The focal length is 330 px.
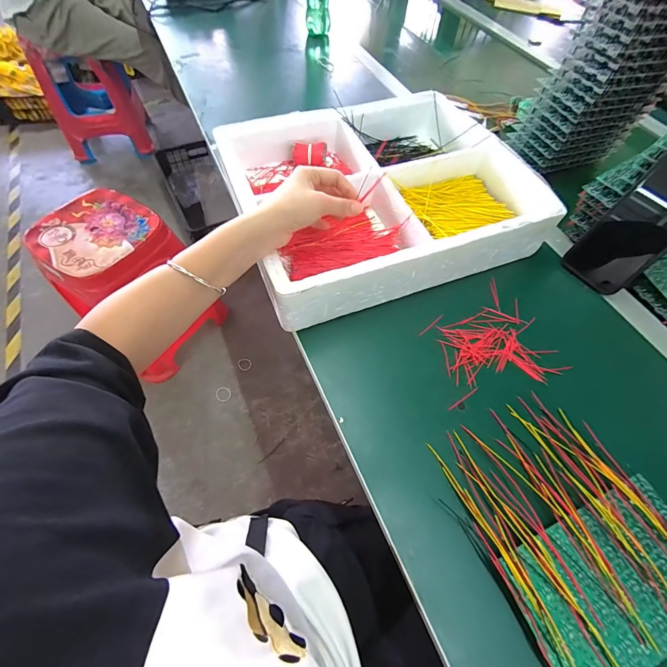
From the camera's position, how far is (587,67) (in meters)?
0.488

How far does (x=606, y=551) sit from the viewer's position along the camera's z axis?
0.287m

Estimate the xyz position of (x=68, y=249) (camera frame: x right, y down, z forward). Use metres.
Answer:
(-0.661, -0.210, 0.830)

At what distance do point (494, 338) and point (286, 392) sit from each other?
84.3 centimetres

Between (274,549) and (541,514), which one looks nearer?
(541,514)

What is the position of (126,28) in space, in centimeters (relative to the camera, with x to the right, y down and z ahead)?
(-80.0, -117.9, 128.7)

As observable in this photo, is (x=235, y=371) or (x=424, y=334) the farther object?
(x=235, y=371)

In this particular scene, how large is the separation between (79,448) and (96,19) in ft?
5.984

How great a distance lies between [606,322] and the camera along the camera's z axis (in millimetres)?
454

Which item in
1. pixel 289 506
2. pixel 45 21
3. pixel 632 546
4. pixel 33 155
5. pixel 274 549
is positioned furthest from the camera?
pixel 33 155

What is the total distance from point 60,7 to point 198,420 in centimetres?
162.3

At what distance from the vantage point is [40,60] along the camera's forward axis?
53.03 inches

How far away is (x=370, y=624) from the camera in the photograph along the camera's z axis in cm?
37.1

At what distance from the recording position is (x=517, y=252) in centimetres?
45.5

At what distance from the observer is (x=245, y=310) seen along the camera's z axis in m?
1.264

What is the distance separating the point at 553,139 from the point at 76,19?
1.765 metres

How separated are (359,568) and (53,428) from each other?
0.367 metres

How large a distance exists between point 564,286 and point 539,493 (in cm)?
30.3

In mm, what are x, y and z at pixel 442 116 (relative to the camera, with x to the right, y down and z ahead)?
(181, -360, 552)

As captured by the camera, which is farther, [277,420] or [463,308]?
[277,420]

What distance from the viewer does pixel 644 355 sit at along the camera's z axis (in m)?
0.429

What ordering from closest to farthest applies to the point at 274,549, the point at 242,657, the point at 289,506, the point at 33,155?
1. the point at 242,657
2. the point at 274,549
3. the point at 289,506
4. the point at 33,155

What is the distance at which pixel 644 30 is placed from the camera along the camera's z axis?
0.434 metres
